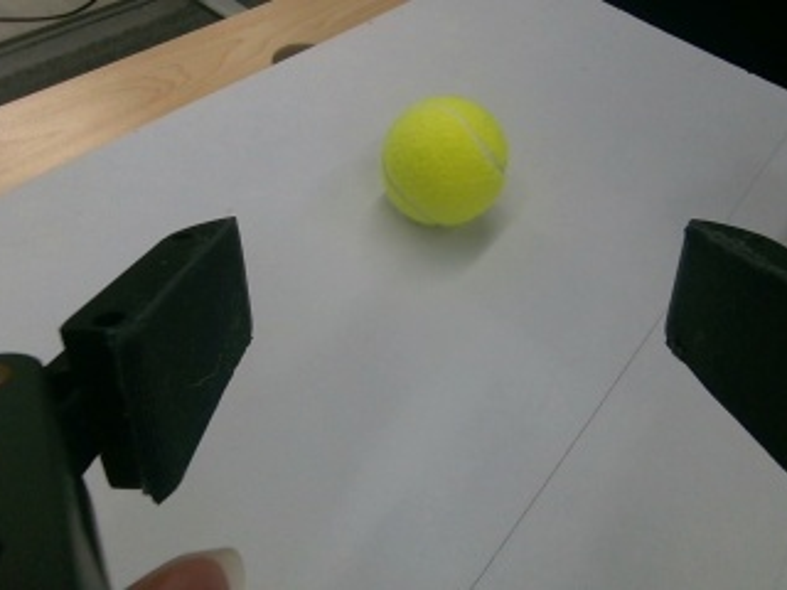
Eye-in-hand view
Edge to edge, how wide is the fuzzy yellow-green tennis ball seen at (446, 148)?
Looks like 61mm.
